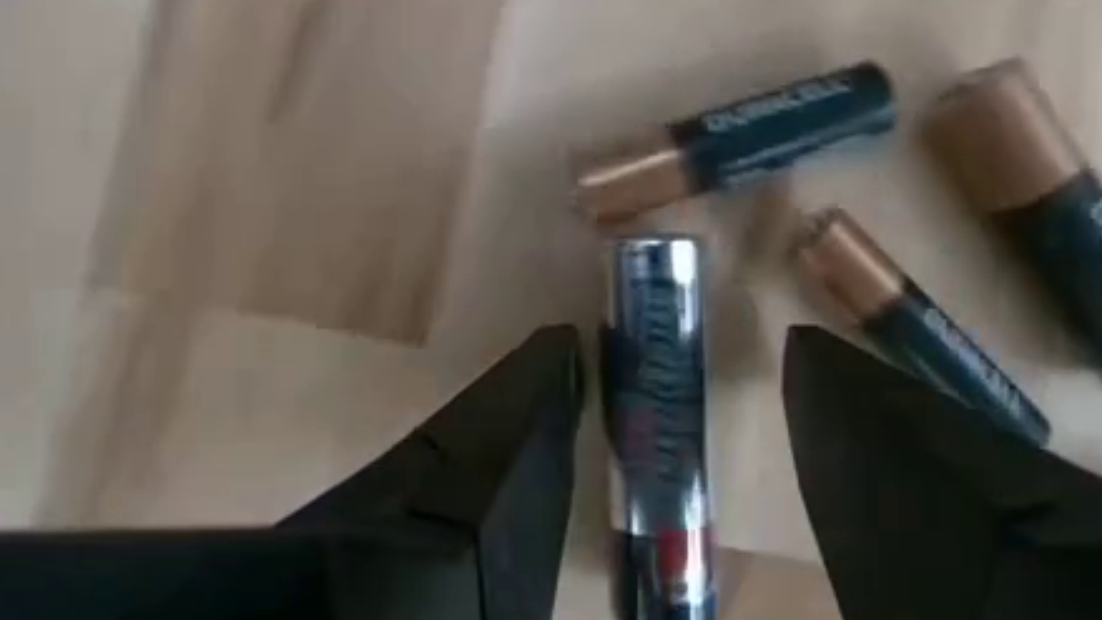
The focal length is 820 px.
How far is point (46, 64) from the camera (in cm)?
10.6
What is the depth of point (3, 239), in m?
0.106
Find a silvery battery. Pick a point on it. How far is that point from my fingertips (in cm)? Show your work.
Where the fingertips would meet: at (690, 359), depth ≈ 10.9 cm
Silvery battery: at (656, 367), depth ≈ 10.2 cm
Forward = object depth - fingertip depth = 10.2 - 10.9 = -0.7 cm
Right of the fingertips ≈ -0.5 cm
Down from the fingertips ≈ 0.0 cm
Distance = √(forward² + right² + down²) = √((-0.7)² + (-0.5)² + 0.0²) = 0.9 cm
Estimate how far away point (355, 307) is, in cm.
11.0
